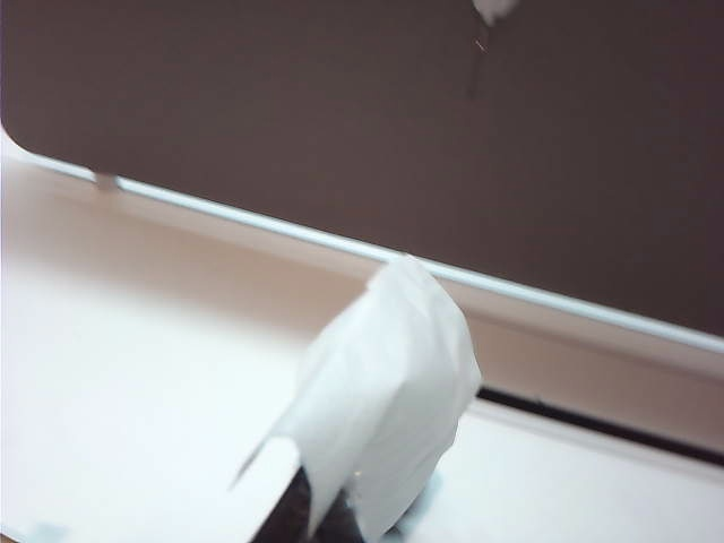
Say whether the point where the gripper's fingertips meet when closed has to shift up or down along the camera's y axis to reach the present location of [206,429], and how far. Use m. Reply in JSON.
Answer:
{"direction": "down", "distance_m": 0.065}

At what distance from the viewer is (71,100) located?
446 millimetres

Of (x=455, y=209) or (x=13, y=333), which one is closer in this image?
(x=13, y=333)

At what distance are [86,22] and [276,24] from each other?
156mm

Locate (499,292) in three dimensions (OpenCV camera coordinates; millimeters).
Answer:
(126, 22, 496)

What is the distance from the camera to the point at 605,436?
385 millimetres

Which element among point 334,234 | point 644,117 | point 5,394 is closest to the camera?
point 5,394

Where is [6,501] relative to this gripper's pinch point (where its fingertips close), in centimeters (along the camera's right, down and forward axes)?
(-18.7, 8.8, 18.1)

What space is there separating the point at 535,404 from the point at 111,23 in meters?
0.44

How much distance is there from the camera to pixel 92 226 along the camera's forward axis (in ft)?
1.52

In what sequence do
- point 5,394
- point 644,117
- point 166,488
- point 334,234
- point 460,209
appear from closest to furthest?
point 166,488, point 5,394, point 644,117, point 460,209, point 334,234

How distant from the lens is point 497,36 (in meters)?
0.35

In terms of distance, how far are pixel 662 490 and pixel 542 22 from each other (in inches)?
12.90

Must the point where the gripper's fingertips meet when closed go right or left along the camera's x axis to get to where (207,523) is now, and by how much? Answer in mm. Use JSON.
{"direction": "left", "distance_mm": 81}

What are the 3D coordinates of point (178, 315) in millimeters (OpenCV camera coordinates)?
(-148, 35, 402)

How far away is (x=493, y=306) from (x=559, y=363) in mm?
77

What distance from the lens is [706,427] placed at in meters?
0.41

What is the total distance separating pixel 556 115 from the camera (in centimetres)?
37.2

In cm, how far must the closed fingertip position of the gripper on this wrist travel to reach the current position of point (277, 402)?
27.3

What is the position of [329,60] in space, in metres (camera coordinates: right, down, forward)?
(-0.029, -0.154, 0.380)

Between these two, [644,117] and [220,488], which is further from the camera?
[644,117]

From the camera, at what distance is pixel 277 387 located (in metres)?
0.37

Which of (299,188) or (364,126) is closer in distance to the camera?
(364,126)

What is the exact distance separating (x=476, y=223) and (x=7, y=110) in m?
0.43

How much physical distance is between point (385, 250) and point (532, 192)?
15.2 cm

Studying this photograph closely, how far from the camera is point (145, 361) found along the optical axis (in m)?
0.36

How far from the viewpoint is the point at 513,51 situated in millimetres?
352
